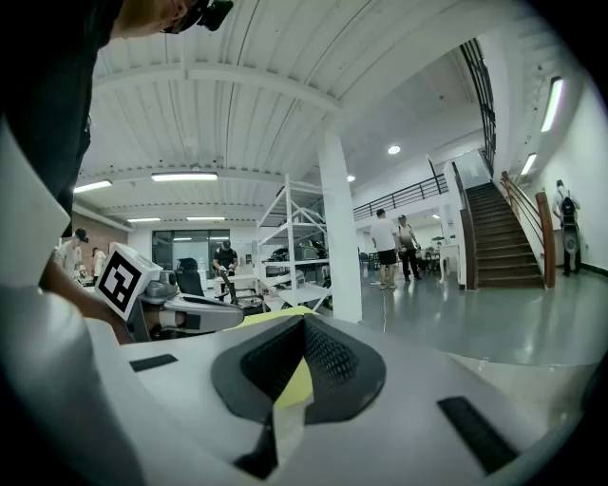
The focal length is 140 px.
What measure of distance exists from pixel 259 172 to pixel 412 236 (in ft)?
12.581

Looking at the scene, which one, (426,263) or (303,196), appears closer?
(303,196)

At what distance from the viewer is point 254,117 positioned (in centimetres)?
147.5

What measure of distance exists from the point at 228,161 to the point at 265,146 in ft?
2.603

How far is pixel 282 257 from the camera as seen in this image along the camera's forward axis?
2.529 m

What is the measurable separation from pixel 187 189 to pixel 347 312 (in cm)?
425.6

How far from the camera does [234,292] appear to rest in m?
1.658

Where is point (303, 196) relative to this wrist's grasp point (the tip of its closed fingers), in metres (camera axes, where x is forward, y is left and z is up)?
(1.732, 0.004, 0.675)

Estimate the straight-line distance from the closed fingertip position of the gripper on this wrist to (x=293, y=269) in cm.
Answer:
133.6

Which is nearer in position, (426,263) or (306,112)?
(306,112)

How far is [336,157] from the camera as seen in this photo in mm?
1585

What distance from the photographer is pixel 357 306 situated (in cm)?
144.6

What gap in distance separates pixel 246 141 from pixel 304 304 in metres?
2.683

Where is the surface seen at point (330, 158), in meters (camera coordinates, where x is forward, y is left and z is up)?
(1.544, -0.305, 1.010)

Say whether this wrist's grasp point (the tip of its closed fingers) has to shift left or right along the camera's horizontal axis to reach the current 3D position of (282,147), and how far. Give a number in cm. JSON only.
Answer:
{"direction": "left", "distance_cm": 36.3}

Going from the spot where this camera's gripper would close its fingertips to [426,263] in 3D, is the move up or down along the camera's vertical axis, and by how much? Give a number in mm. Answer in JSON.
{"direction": "down", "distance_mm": 474}

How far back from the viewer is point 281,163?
2606 millimetres

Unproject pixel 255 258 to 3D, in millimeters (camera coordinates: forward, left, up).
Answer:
(5399, 1915, -569)

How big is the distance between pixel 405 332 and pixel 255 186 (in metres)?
3.960

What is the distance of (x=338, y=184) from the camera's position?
5.039ft

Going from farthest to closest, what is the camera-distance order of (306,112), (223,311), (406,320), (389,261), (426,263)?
(426,263)
(389,261)
(306,112)
(406,320)
(223,311)

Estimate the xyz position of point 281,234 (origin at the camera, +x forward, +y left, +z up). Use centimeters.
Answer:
(215.1, 34.4, 13.8)

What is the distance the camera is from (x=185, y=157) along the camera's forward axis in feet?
6.103

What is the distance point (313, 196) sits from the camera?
1832mm

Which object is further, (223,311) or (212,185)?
(212,185)

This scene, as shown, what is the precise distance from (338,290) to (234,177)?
107.98 inches

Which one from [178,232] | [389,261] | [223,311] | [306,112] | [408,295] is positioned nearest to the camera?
[223,311]
